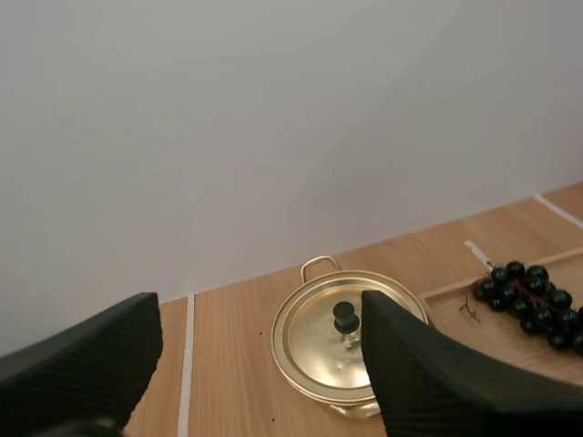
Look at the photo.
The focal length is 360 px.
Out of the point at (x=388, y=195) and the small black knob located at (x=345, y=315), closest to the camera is the small black knob located at (x=345, y=315).
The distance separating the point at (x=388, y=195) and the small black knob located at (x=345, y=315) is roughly 24.5 cm.
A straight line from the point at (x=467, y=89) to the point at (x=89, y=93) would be 46.9 cm long.
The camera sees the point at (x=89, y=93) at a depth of 38.9 cm.
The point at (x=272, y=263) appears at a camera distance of 57.9 cm.
